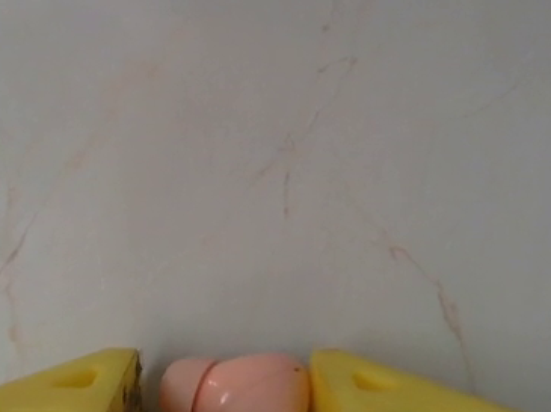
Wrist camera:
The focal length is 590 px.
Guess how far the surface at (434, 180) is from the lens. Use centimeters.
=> 11 cm
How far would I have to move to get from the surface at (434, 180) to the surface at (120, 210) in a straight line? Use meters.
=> 0.05 m
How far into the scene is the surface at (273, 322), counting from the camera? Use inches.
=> 4 in
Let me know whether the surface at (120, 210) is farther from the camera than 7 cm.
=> yep
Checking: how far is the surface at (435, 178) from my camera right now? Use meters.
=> 0.11 m
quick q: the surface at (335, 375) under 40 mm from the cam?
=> nope
